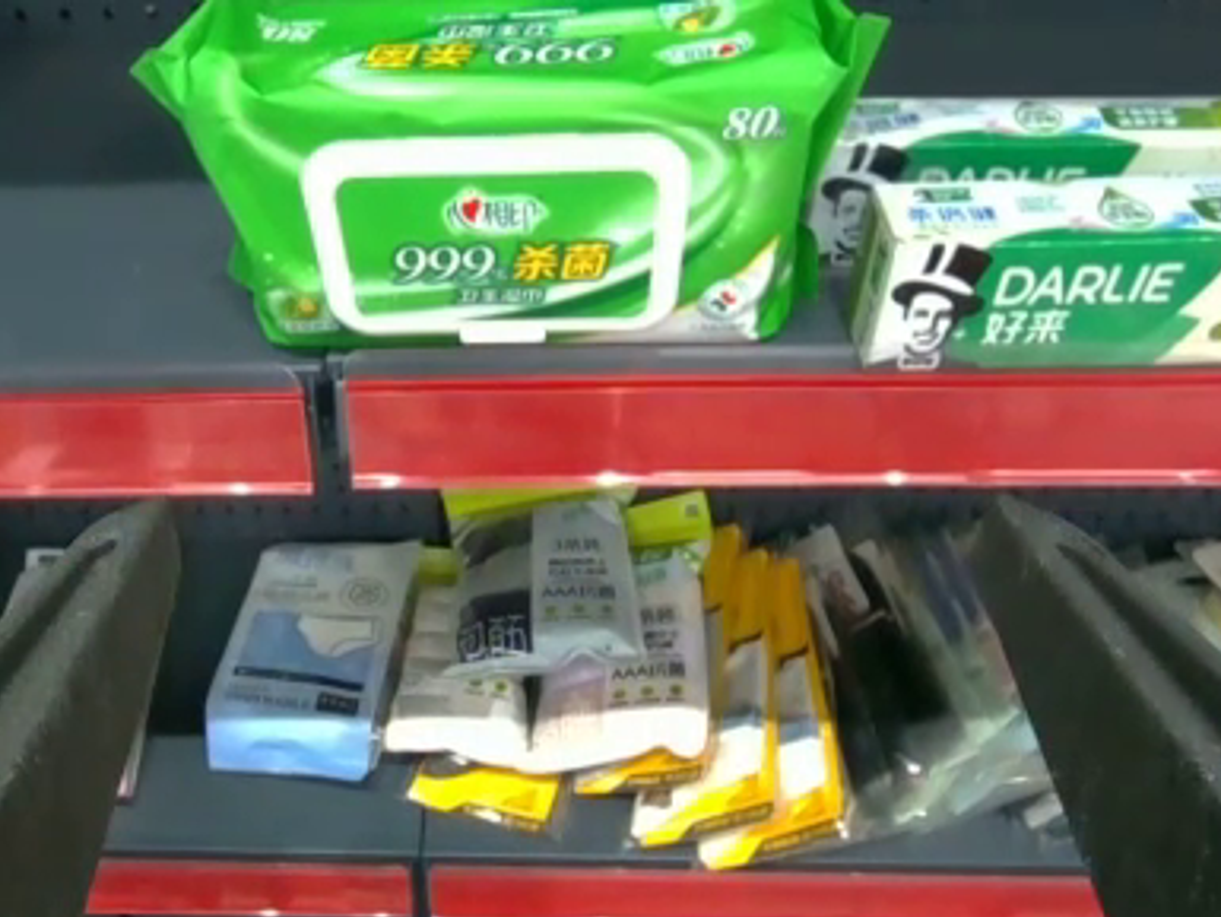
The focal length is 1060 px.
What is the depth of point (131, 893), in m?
0.73
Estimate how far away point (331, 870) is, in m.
0.72
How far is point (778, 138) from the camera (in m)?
0.31
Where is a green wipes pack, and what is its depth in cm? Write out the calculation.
Position in the image: (512, 176)
Edge pixels: (210, 174), (816, 174)
Size in pixels = 816 − 210 = 606 px
Actual size ≈ 18.5 cm
Depth = focal length × actual size ÷ size in pixels = 1060 × 18.5 ÷ 606 = 32.4 cm
